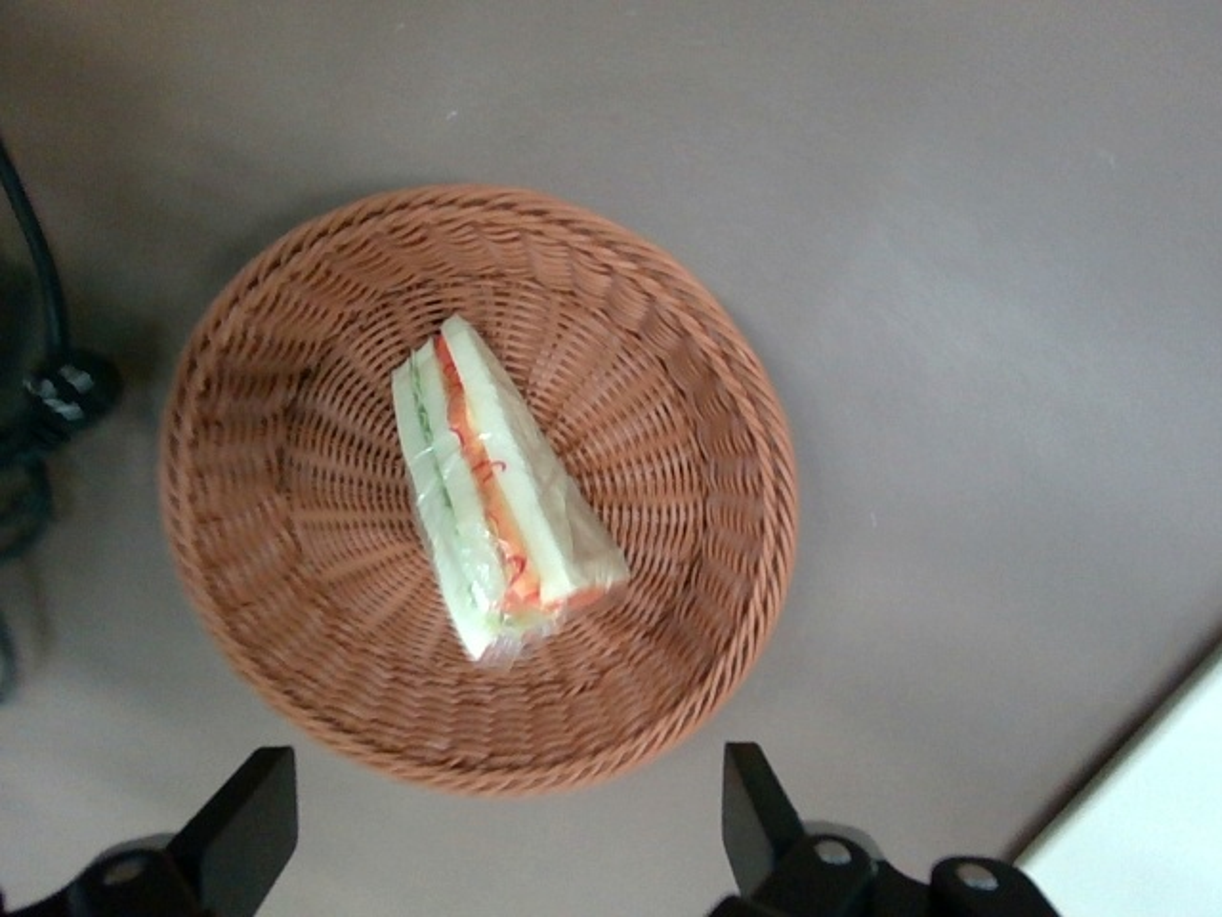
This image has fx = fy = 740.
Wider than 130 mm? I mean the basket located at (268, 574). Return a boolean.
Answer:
True
